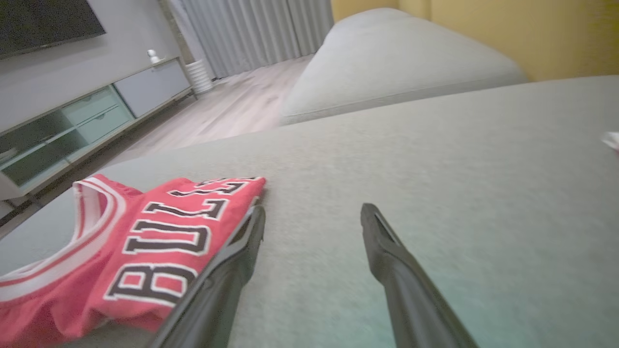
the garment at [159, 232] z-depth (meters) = 0.165
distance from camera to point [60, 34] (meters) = 1.750
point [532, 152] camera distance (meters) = 0.190
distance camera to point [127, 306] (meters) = 0.129
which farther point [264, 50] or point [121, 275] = point [264, 50]
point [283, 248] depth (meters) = 0.180
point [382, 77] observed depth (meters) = 0.530
